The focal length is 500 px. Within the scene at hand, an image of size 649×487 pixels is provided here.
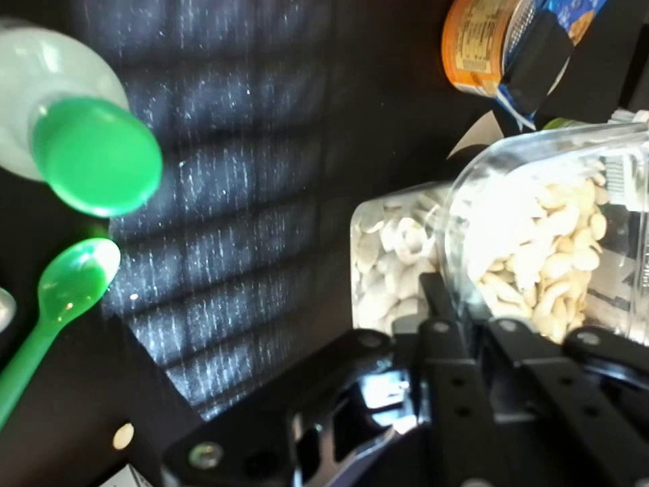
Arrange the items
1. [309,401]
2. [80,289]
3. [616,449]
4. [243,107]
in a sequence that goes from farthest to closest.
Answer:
[243,107]
[80,289]
[309,401]
[616,449]

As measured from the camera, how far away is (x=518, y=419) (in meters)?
0.10

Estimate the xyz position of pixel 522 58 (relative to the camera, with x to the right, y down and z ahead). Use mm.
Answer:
(138, -128, 336)

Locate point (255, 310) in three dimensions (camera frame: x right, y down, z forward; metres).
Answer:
(-0.052, 0.051, 0.381)

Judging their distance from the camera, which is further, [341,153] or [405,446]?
[341,153]

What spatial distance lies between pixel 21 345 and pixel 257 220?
0.15 m

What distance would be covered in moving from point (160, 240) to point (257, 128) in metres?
0.09

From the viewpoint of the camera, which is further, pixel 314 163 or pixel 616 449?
pixel 314 163

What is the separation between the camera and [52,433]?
0.33 metres

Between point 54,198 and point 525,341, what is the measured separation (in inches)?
9.89

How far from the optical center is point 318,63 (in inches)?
13.13

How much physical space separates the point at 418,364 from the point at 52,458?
31.2cm

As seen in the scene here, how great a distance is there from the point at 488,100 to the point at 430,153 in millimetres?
77

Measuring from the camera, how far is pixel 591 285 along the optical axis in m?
0.21

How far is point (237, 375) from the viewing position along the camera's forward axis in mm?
395

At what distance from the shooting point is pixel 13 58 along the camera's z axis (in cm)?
17.5

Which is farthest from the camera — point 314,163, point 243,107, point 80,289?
point 314,163

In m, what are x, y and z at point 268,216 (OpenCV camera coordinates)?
(-0.040, -0.019, 0.356)

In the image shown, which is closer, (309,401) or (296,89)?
(309,401)

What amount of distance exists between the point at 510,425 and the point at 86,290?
0.25 meters

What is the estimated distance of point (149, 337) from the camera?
33.9 centimetres

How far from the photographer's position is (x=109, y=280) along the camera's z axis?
0.960 feet

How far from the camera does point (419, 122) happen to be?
401mm
